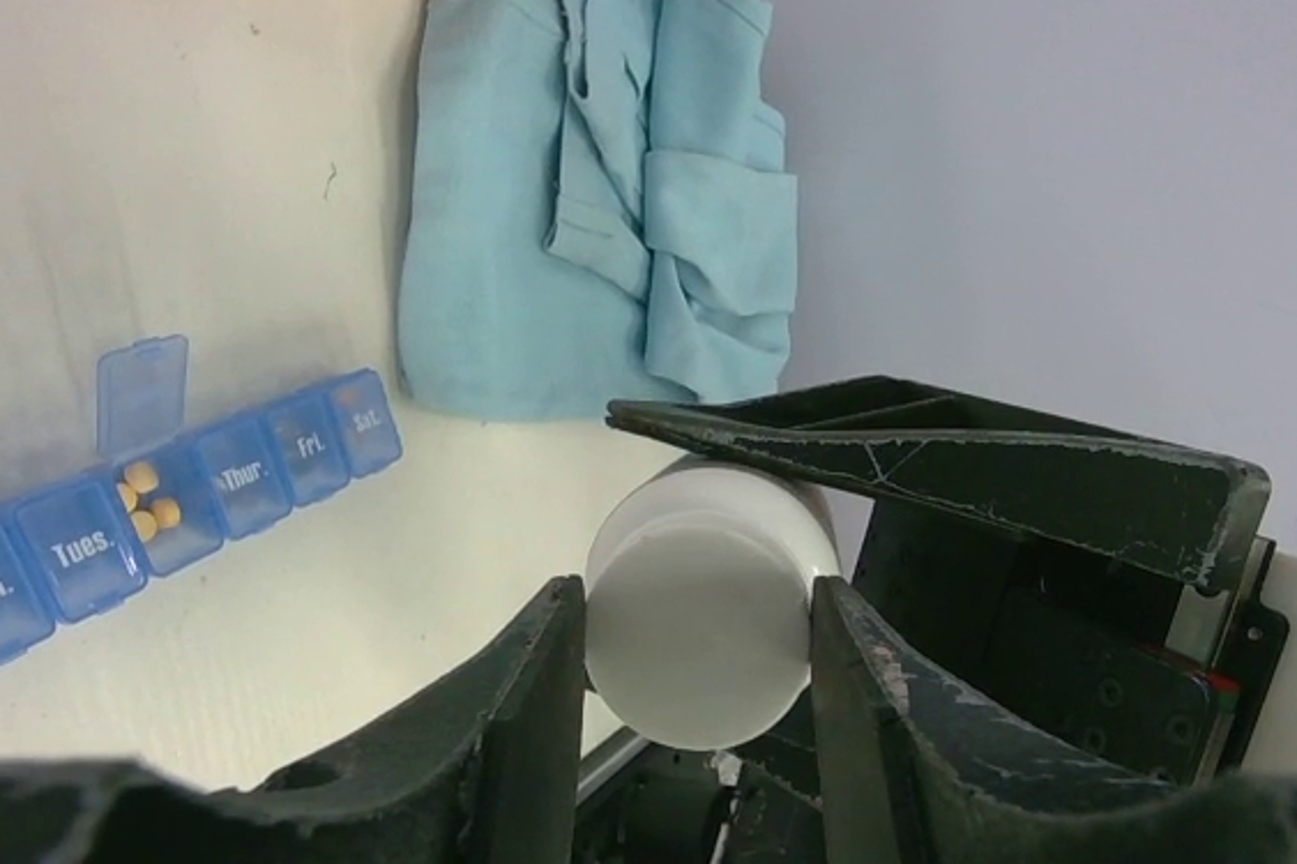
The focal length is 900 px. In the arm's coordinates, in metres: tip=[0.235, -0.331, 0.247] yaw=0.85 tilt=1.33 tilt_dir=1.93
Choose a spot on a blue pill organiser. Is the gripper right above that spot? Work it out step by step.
Blue pill organiser: pixel (61, 551)
Where the gripper would land: (697, 595)
Offset right in the image ≈ 0.007 m (measured parallel to the ground, though from here the point appears left of the landing spot)
Offset up in the image ≈ 0.016 m
Image right, in the arm's axes = (cos(yaw), sin(yaw)) = (cos(0.85), sin(0.85)) = (0.660, 0.751)
Image up, in the arm's axes = (-sin(yaw), cos(yaw)) = (-0.751, 0.660)
Move = offset right × image right + offset up × image up = 0.007 × (0.660, 0.751) + 0.016 × (-0.751, 0.660) = (-0.007, 0.016) m
Goal = tip + move = (0.235, -0.331) + (-0.007, 0.016) = (0.228, -0.315) m
Length of the move = √((-0.007)² + 0.016²) = 0.017 m
Lined up (within 0.02 m)? 0.017 < 0.02, so yes
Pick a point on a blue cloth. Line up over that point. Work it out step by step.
Blue cloth: pixel (602, 238)
Where the gripper would land: (697, 595)
Offset right in the image ≈ 0.268 m (measured parallel to the ground, though from here the point appears left of the landing spot)
Offset up in the image ≈ 0.207 m
Image right, in the arm's axes = (cos(yaw), sin(yaw)) = (cos(0.85), sin(0.85)) = (0.660, 0.751)
Image up, in the arm's axes = (-sin(yaw), cos(yaw)) = (-0.751, 0.660)
Move = offset right × image right + offset up × image up = 0.268 × (0.660, 0.751) + 0.207 × (-0.751, 0.660) = (0.021, 0.338) m
Goal = tip + move = (0.235, -0.331) + (0.021, 0.338) = (0.256, 0.007) m
Length of the move = √(0.021² + 0.338²) = 0.339 m
Lined up to begin with (within 0.02 m)? 0.339 ≥ 0.02, so no
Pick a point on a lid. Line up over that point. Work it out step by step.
Lid: pixel (141, 376)
Where the gripper would land: (697, 595)
Offset right in the image ≈ 0.015 m (measured parallel to the ground, though from here the point appears left of the landing spot)
Offset up in the image ≈ 0.066 m
Image right, in the arm's axes = (cos(yaw), sin(yaw)) = (cos(0.85), sin(0.85)) = (0.660, 0.751)
Image up, in the arm's axes = (-sin(yaw), cos(yaw)) = (-0.751, 0.660)
Move = offset right × image right + offset up × image up = 0.015 × (0.660, 0.751) + 0.066 × (-0.751, 0.660) = (-0.040, 0.055) m
Goal = tip + move = (0.235, -0.331) + (-0.040, 0.055) = (0.195, -0.276) m
Length of the move = √((-0.040)² + 0.055²) = 0.068 m
Lined up to begin with (within 0.02 m)? 0.068 ≥ 0.02, so no
